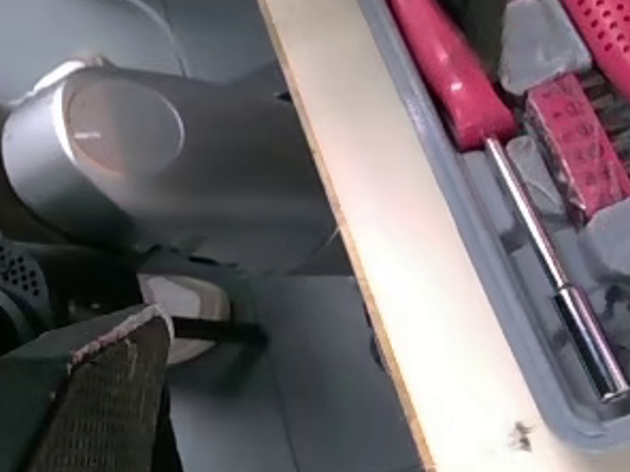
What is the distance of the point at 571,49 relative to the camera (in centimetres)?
26.2

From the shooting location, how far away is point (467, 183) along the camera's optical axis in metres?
0.262

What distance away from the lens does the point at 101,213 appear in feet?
1.329

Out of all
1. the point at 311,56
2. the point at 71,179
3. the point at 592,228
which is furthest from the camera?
the point at 71,179

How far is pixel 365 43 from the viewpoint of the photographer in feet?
1.001

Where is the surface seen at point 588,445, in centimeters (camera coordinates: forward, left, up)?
(22.7, -7.7, -5.9)

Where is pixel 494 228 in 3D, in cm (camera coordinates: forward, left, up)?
(25.7, -5.6, 0.2)

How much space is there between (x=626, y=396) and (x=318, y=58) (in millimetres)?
163

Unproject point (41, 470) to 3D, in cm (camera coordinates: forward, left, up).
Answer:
(6.7, 2.2, -1.9)

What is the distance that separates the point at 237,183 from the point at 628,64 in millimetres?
222

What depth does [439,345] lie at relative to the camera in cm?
26.5

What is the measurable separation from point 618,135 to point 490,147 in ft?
0.130

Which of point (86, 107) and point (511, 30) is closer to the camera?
point (511, 30)

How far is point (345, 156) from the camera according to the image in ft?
0.968

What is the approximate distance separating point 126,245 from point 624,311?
0.259 m

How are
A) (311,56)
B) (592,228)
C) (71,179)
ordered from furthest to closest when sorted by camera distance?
(71,179), (311,56), (592,228)

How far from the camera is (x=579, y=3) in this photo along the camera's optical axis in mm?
265

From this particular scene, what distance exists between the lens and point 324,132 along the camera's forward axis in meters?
0.301

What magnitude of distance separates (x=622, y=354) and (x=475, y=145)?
8.1 cm

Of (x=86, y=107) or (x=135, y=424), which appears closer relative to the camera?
(x=135, y=424)

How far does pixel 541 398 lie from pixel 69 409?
0.187 m

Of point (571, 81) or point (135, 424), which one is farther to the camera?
point (571, 81)

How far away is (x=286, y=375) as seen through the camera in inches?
41.32
